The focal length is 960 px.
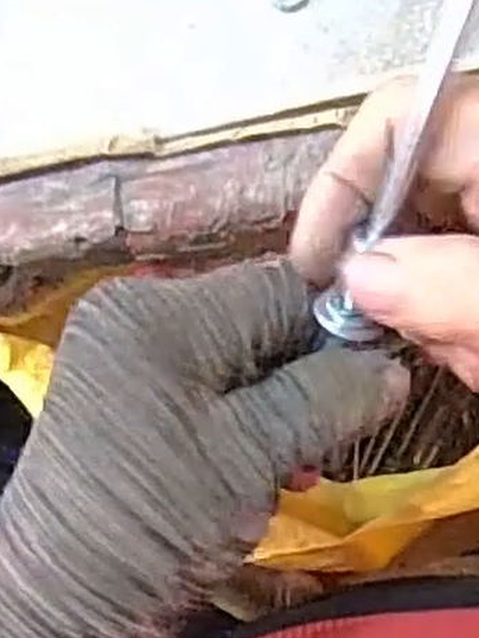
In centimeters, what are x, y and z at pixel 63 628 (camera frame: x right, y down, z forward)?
(-4.1, 7.2, 21.8)

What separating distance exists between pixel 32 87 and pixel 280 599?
0.841ft

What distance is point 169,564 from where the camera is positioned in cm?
22.0

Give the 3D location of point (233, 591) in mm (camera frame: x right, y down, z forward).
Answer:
(-3, 130, 447)

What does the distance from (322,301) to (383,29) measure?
121 mm

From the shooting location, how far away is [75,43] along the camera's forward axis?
0.334m

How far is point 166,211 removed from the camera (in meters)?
0.326

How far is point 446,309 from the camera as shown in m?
0.210

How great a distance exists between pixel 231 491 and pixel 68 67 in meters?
0.172

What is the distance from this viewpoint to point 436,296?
0.211 metres

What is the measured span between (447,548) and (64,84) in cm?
26.8

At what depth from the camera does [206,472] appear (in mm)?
223

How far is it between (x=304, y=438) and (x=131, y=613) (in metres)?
0.059

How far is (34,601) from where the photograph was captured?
0.219m

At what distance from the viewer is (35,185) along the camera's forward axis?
1.086 ft

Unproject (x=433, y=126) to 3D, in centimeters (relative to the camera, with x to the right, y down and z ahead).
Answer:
(4.3, -4.2, 21.5)

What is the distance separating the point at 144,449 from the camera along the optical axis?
22.1cm
